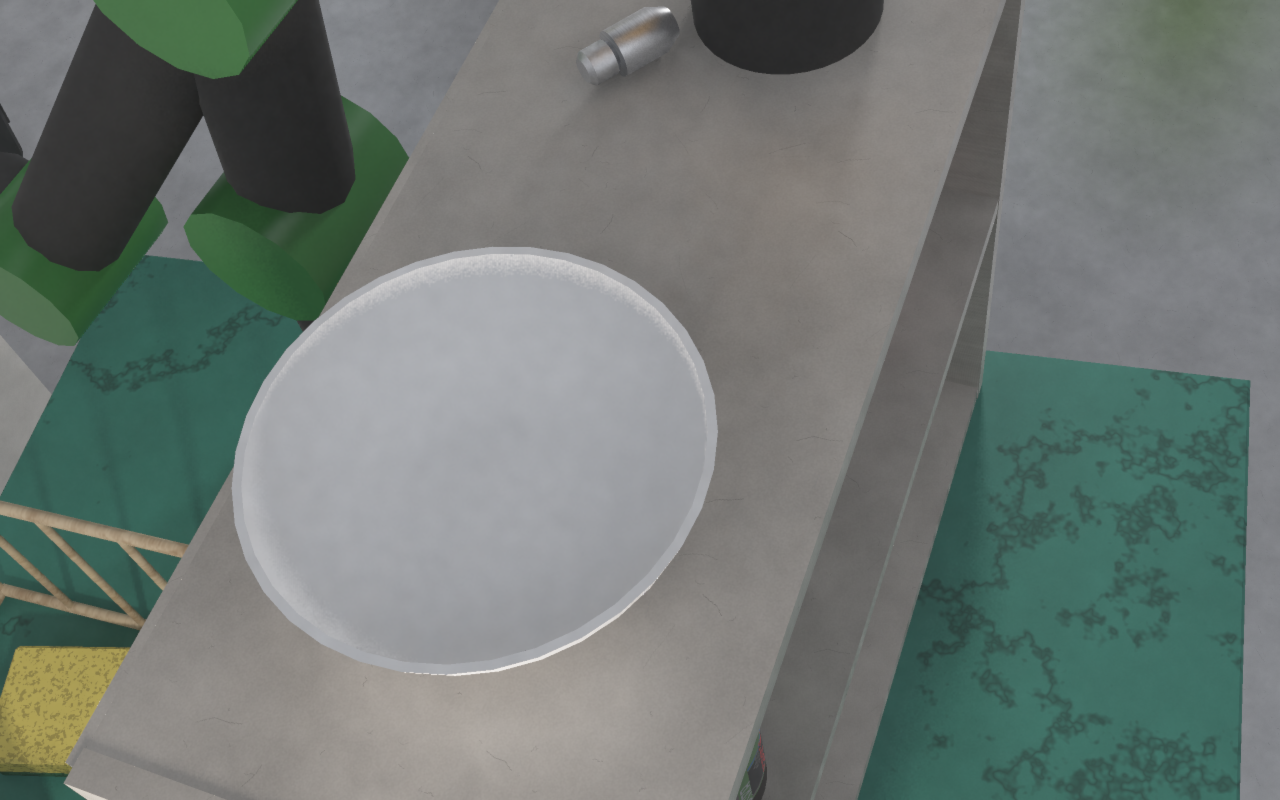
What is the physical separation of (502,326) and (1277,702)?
1323 mm

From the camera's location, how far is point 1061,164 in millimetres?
1976

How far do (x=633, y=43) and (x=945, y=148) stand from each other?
125 mm

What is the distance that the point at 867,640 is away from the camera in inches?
32.16

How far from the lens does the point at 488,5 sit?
7.517 feet

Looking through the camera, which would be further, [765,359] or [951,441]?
[951,441]

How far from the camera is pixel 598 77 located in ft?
1.862

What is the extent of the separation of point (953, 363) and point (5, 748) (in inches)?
23.22

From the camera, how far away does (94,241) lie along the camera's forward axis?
836mm

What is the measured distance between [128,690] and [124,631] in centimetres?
45.8

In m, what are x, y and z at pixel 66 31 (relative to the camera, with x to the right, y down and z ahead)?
(-0.927, -0.596, 2.391)

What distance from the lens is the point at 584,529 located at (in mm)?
470

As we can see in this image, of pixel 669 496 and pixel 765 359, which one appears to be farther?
pixel 765 359

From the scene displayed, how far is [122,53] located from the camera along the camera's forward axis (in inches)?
26.62

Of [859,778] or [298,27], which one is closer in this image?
[298,27]

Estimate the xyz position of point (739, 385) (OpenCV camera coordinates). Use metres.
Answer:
(0.033, -0.005, 0.496)

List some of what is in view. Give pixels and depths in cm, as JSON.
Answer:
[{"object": "plug", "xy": [628, 45], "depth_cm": 56.5}]

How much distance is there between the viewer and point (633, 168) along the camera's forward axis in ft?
1.818
